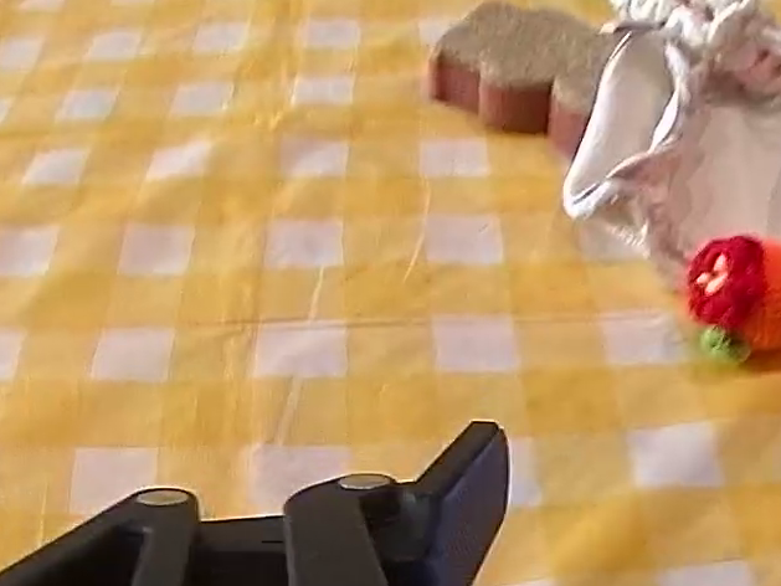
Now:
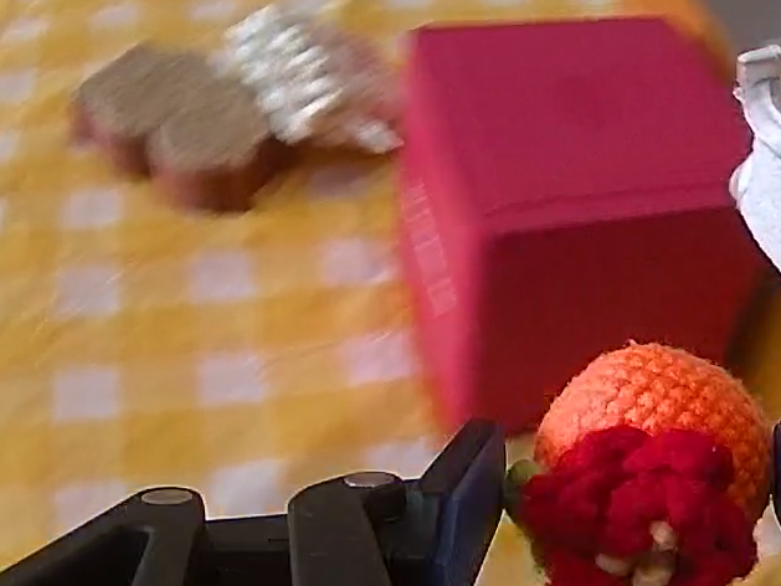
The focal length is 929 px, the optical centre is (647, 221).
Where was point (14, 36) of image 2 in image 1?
out of view
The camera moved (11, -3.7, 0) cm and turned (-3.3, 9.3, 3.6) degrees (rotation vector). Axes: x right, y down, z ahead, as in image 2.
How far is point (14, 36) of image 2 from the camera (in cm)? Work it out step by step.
Match in image 1: out of view, so can't triangulate
Estimated depth ≈ 45.8 cm
